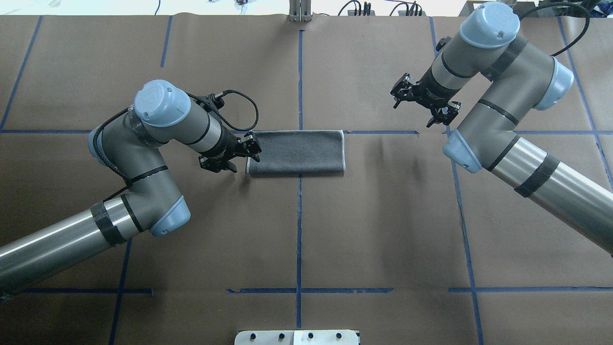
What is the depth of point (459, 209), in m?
0.82
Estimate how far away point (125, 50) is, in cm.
98.5
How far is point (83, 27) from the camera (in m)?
1.02
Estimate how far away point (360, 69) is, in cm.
97.3
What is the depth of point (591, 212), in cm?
49.5
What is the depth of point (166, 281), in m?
0.76
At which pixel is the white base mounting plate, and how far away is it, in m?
(269, 337), 0.706 m
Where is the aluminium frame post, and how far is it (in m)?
(300, 10), 0.990 m
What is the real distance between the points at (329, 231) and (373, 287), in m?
0.16
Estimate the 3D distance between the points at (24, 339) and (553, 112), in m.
1.40
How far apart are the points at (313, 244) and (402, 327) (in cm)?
26.4
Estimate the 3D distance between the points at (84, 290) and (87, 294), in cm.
1.4
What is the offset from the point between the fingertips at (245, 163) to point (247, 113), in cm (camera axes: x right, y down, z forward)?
-1.2, -13.9, 8.5
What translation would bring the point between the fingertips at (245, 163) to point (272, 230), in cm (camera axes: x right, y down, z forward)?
7.0, 16.2, -2.9
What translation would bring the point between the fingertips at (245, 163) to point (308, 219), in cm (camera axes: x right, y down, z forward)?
15.5, 13.6, -1.7
